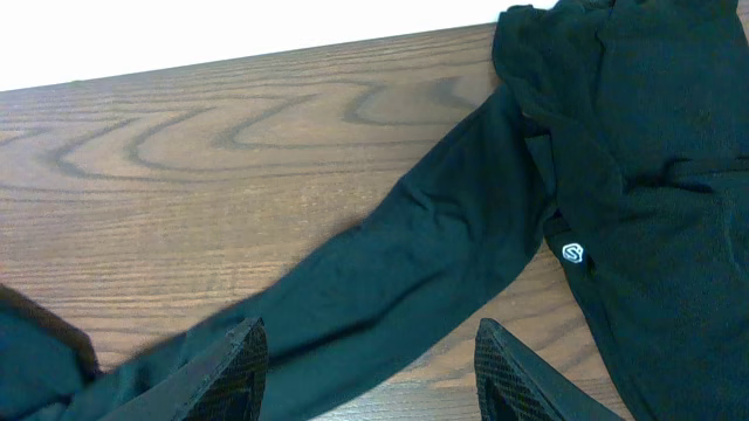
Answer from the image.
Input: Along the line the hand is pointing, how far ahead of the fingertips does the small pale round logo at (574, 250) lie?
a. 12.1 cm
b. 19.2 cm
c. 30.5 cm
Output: b. 19.2 cm
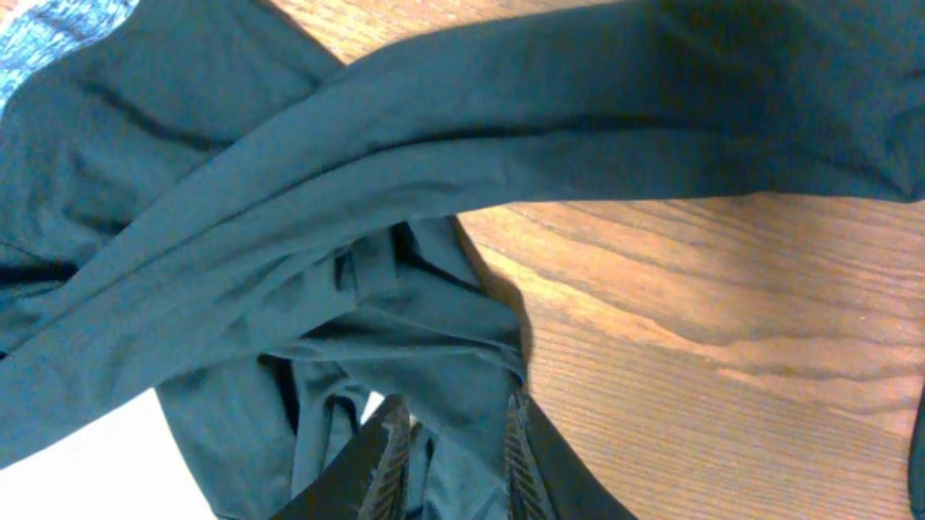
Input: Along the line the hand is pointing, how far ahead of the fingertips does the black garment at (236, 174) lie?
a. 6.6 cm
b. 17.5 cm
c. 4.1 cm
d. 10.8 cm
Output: b. 17.5 cm
